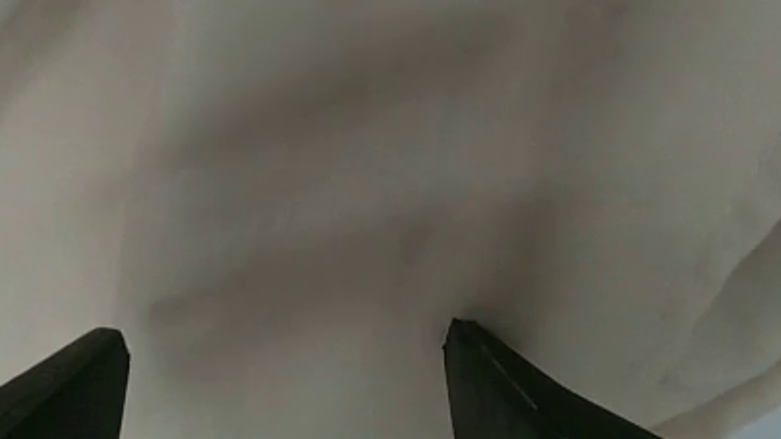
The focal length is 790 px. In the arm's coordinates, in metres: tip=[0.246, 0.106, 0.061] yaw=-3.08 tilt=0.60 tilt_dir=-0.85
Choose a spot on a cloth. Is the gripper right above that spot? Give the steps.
Cloth: at (120, 138)
Going straight down, the gripper lands at: (348, 267)
Offset right in the image ≈ -0.058 m
Offset up in the image ≈ 0.025 m
Image right, in the arm's axes = (cos(yaw), sin(yaw)) = (cos(-3.08), sin(-3.08)) = (-0.998, -0.062)
Image up, in the arm's axes = (-sin(yaw), cos(yaw)) = (0.062, -0.998)
Move = offset right · image right + offset up · image up = -0.058 · (-0.998, -0.062) + 0.025 · (0.062, -0.998) = (0.059, -0.021) m
Goal = tip + move = (0.246, 0.106) + (0.059, -0.021) = (0.305, 0.085) m
Distance to move = √(0.059² + (-0.021)²) = 0.063 m
Lined up (within 0.02 m)? 0.063 ≥ 0.02, so no
